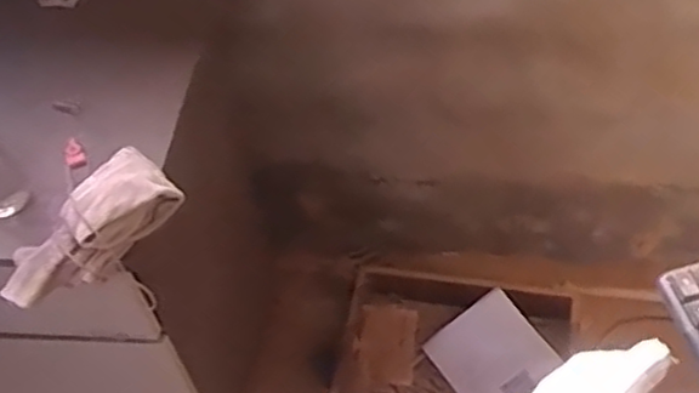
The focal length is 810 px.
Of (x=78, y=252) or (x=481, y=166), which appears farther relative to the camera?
(x=481, y=166)

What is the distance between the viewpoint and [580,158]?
1.57 metres

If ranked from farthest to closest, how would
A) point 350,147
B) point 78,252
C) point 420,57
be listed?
point 350,147 → point 420,57 → point 78,252

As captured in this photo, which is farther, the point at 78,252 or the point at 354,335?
the point at 354,335

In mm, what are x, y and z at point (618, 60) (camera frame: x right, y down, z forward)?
(477, -242, 1424)

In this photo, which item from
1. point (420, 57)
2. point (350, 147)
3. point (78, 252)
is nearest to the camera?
point (78, 252)

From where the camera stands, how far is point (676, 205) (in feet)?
5.22

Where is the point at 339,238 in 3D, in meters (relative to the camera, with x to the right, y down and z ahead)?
(-0.021, 0.090, 1.727)

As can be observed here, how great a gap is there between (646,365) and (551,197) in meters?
1.10

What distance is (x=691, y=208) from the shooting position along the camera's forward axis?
62.29 inches

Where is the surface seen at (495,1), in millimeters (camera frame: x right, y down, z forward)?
(244, -324, 1350)

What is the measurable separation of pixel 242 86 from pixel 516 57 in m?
0.49

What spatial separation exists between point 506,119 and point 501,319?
0.43 metres

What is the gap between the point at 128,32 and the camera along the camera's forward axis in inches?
54.13

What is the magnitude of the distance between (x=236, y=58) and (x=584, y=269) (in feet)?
2.77

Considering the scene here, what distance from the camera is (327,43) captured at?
1413 mm

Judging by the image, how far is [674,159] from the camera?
154.1 cm

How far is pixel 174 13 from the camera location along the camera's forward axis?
1.37 meters

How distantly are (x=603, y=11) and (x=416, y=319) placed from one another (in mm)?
733

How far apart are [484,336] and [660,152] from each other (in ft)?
1.69

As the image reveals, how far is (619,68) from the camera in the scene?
1437mm

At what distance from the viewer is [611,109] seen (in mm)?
1499

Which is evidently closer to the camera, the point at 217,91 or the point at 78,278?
the point at 78,278
